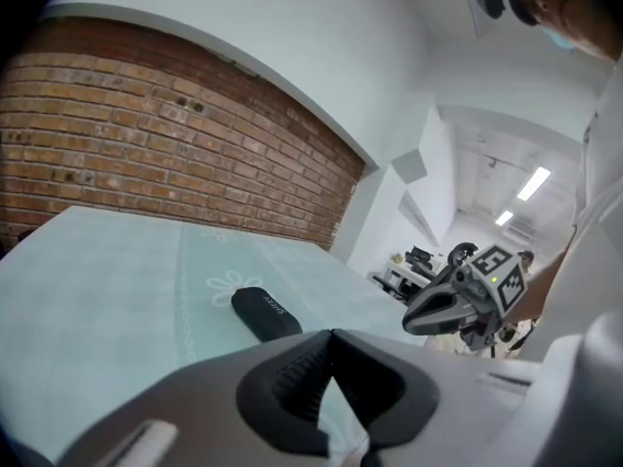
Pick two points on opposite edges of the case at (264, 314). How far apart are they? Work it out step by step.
Real size ≈ 6.5 cm
Edges: (250, 330), (277, 302)
Size in the image = sqrt((277 - 250)^2 + (330 - 302)^2) = 39 px
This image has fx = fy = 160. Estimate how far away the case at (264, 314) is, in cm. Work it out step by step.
Depth = focal length * real size / size in the image = 160 * 6.5 / 39 = 26.7 cm
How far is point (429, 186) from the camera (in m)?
1.881
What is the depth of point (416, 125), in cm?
88.1
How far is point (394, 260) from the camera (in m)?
1.758
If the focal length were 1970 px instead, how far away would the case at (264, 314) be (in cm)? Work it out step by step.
Depth = focal length * real size / size in the image = 1970 * 6.5 / 39 = 328.3 cm
